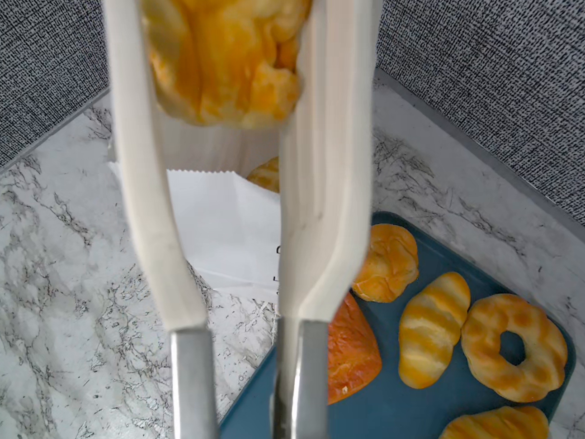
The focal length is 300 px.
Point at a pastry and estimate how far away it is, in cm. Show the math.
Pixel: (500, 312)
Edge pixels: (492, 389), (537, 307)
Apparent span = sqrt((537 - 492)^2 + (389 - 307)^2) = 94 px
Actual span ≈ 9.9 cm
Distance from the camera = focal length * actual span / apparent span = 300 * 9.9 / 94 = 31.6 cm
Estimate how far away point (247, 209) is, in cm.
14.8
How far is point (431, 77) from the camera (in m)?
0.44
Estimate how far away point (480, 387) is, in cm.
33.7
